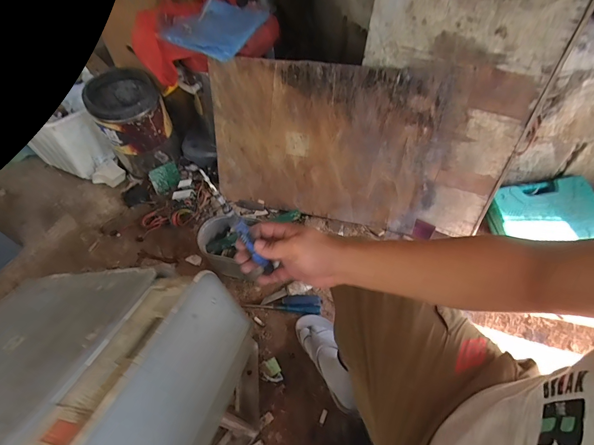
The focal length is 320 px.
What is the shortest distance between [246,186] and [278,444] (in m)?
0.810

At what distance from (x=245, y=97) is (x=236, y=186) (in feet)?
1.065

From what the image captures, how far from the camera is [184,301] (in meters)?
0.352

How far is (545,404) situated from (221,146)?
1.102 meters

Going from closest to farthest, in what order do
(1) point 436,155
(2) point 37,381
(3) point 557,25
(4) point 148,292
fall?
(2) point 37,381 → (4) point 148,292 → (3) point 557,25 → (1) point 436,155

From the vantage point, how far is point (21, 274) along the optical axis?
3.531 ft

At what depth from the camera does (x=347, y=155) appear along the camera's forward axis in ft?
3.420

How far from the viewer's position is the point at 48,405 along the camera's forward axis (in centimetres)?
29.5

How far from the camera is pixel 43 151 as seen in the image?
1292 millimetres

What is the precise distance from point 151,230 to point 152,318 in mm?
869

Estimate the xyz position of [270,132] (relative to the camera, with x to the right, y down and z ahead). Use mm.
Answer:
(-87, -303, 1077)

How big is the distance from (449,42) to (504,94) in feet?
0.651

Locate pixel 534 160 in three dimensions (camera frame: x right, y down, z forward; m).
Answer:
(0.790, -0.205, 1.070)

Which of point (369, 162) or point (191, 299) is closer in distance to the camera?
point (191, 299)

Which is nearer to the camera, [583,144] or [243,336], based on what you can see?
[243,336]

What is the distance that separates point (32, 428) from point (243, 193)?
993 mm

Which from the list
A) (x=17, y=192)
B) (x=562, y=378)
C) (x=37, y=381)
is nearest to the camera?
(x=562, y=378)

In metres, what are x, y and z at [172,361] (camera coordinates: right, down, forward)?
(-0.124, 0.139, 0.322)

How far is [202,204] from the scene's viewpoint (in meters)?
1.240

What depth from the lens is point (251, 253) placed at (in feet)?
1.325

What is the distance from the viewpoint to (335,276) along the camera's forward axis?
0.385 metres

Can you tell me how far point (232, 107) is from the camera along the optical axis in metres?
1.066
